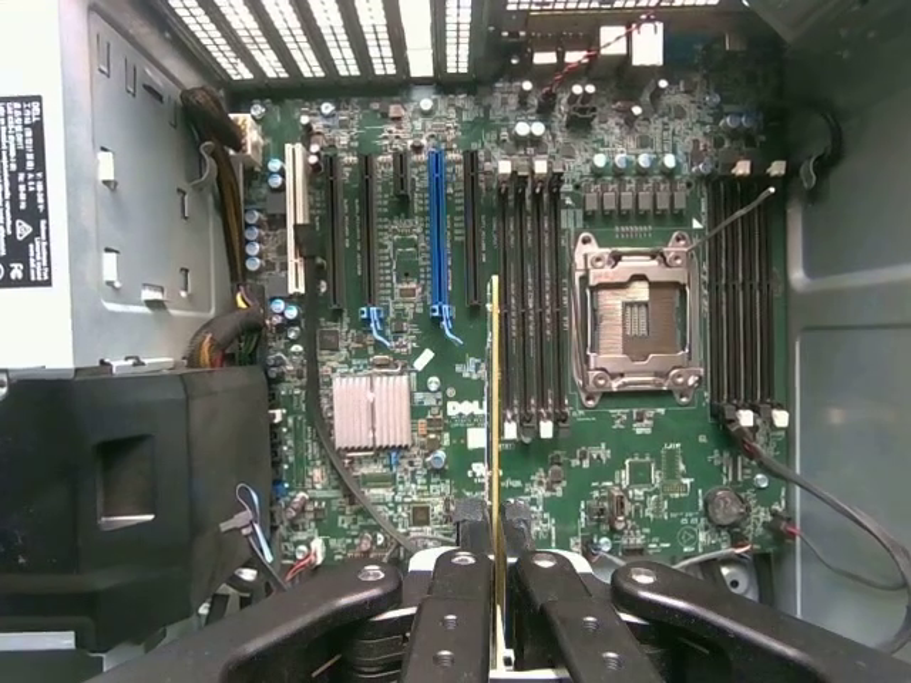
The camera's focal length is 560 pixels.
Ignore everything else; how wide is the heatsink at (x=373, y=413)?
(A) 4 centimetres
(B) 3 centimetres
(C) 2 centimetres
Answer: A
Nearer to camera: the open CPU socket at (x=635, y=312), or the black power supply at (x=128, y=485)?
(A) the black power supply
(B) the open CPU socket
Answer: A
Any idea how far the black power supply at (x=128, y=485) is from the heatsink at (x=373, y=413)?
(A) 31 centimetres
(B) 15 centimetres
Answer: B
